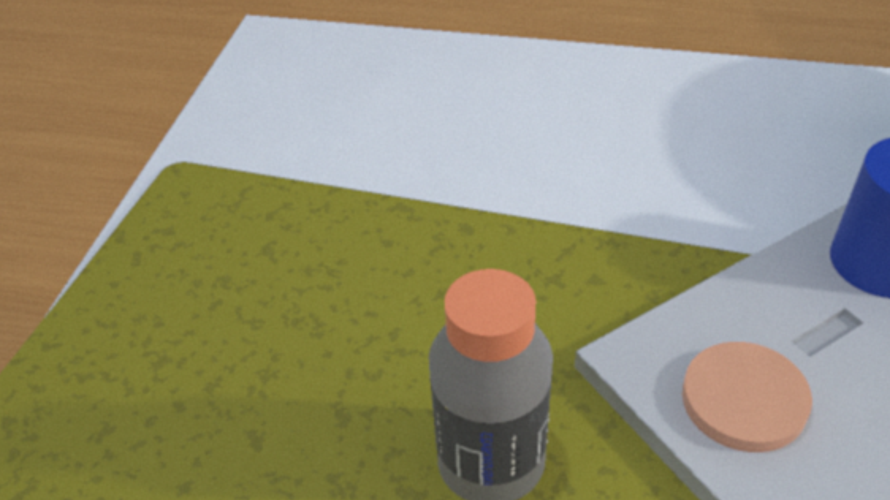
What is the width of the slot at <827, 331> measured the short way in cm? about 1.1 centimetres
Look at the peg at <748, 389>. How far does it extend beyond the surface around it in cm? about 0.7 centimetres
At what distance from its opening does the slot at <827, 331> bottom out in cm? about 0.4 centimetres
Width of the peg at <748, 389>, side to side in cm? about 5.1 centimetres
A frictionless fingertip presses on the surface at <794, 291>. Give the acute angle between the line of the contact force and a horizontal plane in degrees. about 90 degrees
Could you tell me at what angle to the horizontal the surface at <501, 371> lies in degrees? about 65 degrees
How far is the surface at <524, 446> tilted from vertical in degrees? about 0 degrees
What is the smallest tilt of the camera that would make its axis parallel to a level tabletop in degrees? about 44 degrees
